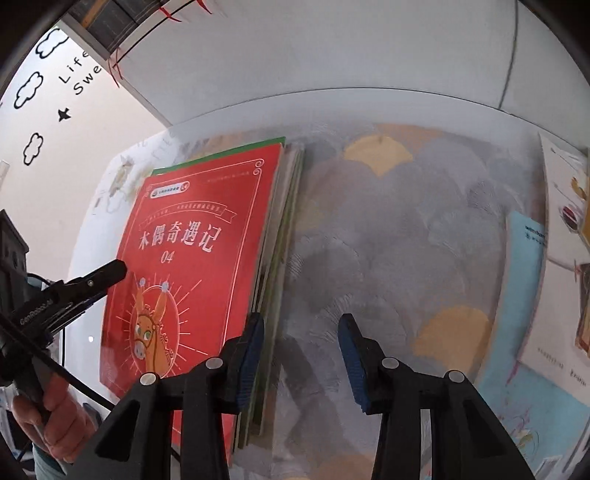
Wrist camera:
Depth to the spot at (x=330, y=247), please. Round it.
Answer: 14 cm.
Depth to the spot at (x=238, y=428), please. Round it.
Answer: 10 cm.
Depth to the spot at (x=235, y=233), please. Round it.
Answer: 13 cm.
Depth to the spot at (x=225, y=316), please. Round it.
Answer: 12 cm.
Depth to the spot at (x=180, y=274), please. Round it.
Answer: 14 cm.
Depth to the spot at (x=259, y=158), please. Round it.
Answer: 15 cm.
